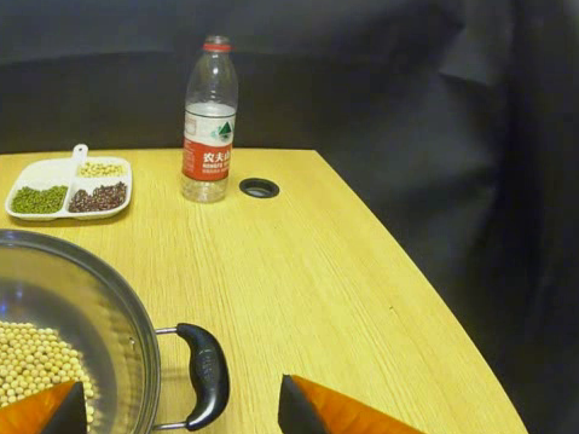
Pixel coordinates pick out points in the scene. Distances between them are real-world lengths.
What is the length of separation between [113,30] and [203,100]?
9.06 inches

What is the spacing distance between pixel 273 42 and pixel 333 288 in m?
0.424

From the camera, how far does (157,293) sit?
0.334 meters

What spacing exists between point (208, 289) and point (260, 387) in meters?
0.123

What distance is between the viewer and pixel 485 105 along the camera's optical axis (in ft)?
2.147

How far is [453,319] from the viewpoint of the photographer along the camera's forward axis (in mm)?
360

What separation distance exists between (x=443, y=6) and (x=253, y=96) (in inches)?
15.91

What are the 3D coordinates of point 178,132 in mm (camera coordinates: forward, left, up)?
(600, 174, 157)

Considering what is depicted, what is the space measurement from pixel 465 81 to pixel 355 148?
0.265 metres

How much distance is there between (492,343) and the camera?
0.717 metres

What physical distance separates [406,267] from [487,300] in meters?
0.453

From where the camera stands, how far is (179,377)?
0.854ft

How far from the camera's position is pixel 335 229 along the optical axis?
472 millimetres

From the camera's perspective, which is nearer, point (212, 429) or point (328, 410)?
point (328, 410)

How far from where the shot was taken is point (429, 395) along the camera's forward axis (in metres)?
0.276

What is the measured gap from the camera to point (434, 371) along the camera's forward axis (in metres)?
0.299

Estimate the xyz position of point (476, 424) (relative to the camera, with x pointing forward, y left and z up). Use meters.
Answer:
(0.251, -0.169, -0.182)

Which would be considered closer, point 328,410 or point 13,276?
point 328,410

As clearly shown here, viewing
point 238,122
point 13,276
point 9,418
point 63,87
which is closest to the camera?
point 9,418

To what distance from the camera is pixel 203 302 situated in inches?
13.10

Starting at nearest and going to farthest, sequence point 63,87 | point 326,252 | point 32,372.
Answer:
1. point 32,372
2. point 326,252
3. point 63,87

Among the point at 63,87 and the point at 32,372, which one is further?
the point at 63,87

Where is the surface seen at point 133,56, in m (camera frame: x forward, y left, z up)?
(0.504, 0.216, 0.277)
